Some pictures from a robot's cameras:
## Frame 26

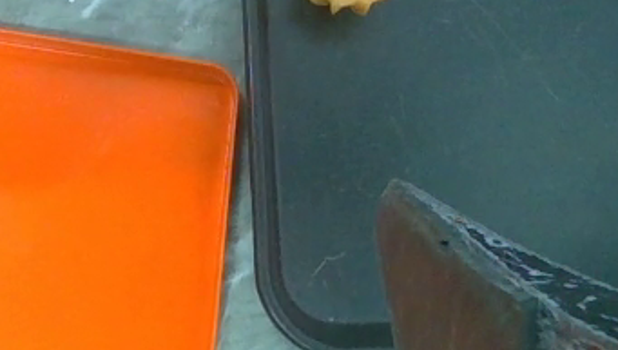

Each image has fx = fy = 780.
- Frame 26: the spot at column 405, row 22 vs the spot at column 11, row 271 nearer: spot at column 11, row 271
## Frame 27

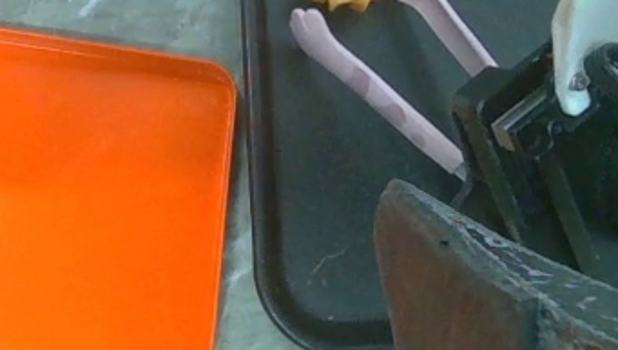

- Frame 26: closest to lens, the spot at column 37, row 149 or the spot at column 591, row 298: spot at column 591, row 298
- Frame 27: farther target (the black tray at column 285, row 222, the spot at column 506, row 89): black tray at column 285, row 222
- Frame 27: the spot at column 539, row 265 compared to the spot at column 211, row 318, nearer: spot at column 539, row 265
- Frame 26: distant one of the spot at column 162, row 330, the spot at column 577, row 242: spot at column 577, row 242
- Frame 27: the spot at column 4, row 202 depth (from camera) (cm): 32.8
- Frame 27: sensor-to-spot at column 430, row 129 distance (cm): 36.3
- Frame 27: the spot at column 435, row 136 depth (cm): 36.2
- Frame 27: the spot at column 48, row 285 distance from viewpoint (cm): 32.7
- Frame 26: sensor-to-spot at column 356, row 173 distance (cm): 37.2
